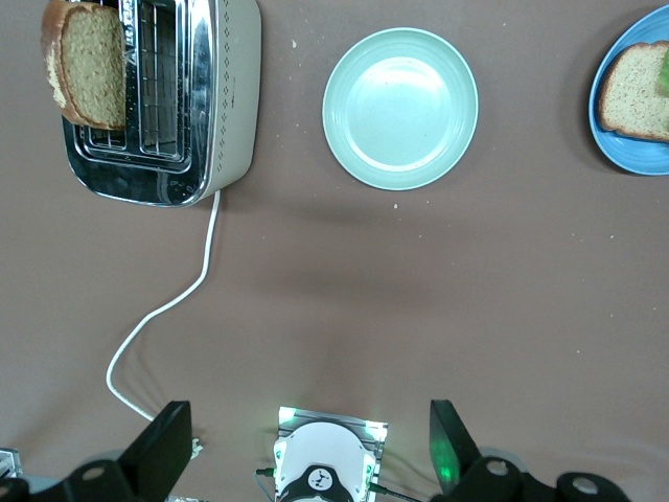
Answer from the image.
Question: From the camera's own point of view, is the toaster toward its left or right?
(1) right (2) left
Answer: 2

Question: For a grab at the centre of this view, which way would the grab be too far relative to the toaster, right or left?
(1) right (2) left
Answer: 1

